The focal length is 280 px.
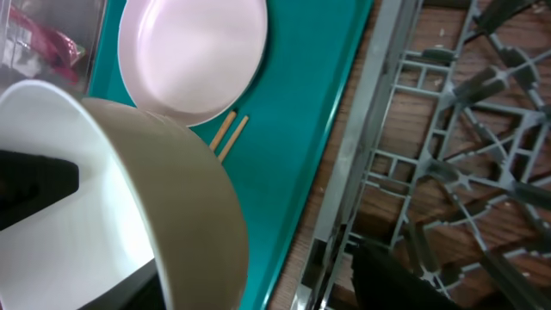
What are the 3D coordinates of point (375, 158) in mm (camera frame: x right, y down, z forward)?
(84, 3, 229)

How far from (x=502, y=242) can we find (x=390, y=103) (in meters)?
0.132

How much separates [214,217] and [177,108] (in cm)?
25.3

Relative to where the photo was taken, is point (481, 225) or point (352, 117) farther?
point (481, 225)

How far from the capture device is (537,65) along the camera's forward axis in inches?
7.61

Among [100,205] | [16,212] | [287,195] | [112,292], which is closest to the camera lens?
[112,292]

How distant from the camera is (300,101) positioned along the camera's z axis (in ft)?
0.852

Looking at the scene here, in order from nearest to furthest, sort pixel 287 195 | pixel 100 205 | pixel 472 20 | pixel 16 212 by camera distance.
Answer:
pixel 16 212 < pixel 100 205 < pixel 472 20 < pixel 287 195

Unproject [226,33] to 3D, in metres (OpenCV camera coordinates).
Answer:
(-0.047, -0.123, 0.284)

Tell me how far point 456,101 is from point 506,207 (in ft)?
0.284

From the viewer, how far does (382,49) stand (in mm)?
141

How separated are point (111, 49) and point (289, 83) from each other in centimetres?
23.9

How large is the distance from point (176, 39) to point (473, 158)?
0.305 m

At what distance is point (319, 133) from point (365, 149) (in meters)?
0.075

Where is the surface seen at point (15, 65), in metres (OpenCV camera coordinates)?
(-0.368, -0.127, 0.395)

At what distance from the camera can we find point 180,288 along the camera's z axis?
0.064 metres

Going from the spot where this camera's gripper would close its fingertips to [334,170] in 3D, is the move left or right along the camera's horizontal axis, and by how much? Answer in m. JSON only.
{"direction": "right", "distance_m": 0.034}

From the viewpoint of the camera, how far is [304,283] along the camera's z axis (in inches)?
6.37

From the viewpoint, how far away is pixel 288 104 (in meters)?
0.264

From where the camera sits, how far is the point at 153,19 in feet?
1.040

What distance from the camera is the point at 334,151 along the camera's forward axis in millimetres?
248

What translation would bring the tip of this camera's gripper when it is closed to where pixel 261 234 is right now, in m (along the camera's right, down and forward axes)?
(-0.011, 0.046, 0.183)

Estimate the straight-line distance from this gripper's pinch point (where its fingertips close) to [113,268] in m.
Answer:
0.096

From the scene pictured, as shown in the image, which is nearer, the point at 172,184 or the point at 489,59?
the point at 172,184

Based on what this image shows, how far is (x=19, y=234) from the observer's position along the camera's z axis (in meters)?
0.123

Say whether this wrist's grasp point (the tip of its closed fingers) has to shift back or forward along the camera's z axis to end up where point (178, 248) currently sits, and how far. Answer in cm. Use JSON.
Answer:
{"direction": "back", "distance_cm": 2.9}

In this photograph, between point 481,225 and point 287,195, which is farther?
point 287,195
